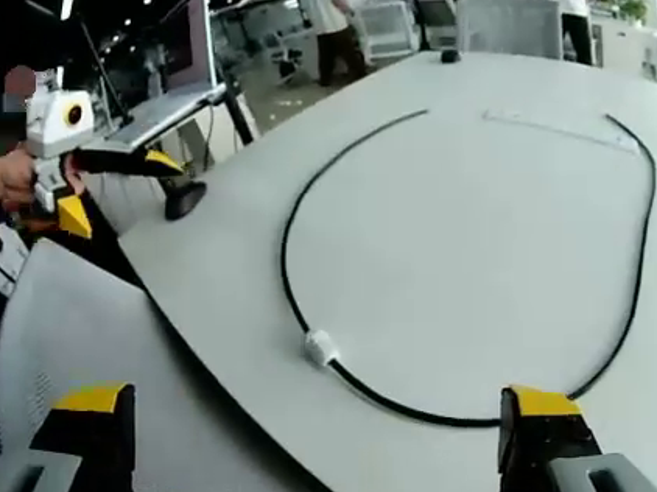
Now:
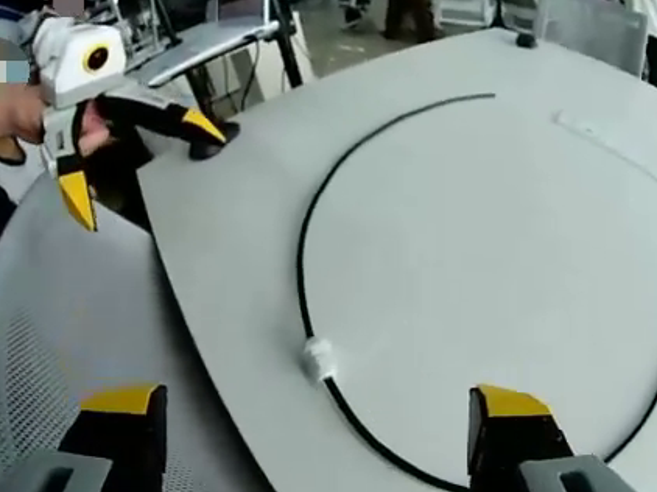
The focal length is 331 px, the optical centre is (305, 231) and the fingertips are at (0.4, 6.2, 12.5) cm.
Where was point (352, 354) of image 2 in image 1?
[352, 339]
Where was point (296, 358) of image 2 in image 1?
[300, 351]
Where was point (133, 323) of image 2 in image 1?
[144, 360]
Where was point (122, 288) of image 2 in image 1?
[127, 333]
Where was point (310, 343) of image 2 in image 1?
[309, 335]
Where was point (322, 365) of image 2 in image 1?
[324, 351]
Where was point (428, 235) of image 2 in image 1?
[392, 233]
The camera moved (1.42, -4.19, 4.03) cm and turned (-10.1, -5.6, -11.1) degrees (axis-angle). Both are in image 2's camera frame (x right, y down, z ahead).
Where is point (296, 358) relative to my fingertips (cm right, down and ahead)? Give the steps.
Same point in image 1: (300, 351)
Lens distortion: small
Corrected for the turn = (300, 351) rotated by (10.1, 5.6, 11.1) degrees = (315, 289)
Disparity in y = 289 − 358 = -69 px
Pixels from centre = 289 − 231 = 58 px
Depth = (focal length × move down − pixels from centre × move ahead) ÷ disparity = (331 × (-4.19) − 58 × 4.03) ÷ (-69) = (-1386.89 − 233.74) ÷ (-69) = -1620.63 ÷ (-69) = 23.5 cm
Right of the camera ≈ -0.7 cm
Down from the camera ≈ 9.5 cm
Offset = (right, down, depth) − fingertips = (-0.7, 9.5, 23.5) − (0.4, 6.2, 12.5) = (-1.1, 3.3, 11.0) cm
If I closed now, would that point be between the fingertips? no
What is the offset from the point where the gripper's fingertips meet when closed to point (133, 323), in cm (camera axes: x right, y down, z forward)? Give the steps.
Same point in image 1: (144, 360)
Lens distortion: large, but it has little effect on this depth
Corrected for the turn = (144, 360) rotated by (10.1, 5.6, 11.1) degrees = (174, 266)
Disparity in y = 266 − 323 = -57 px
Pixels from centre = 266 − 231 = 35 px
Depth = (focal length × move down − pixels from centre × move ahead) ÷ disparity = (331 × (-4.19) − 35 × 4.03) ÷ (-57) = (-1386.89 − 141.05) ÷ (-57) = -1527.94 ÷ (-57) = 26.8 cm
Right of the camera ≈ -16.0 cm
Down from the camera ≈ 8.5 cm
Offset = (right, down, depth) − fingertips = (-16.0, 8.5, 26.8) − (0.4, 6.2, 12.5) = (-16.4, 2.3, 14.3) cm
If I closed now, would that point be between the fingertips? no
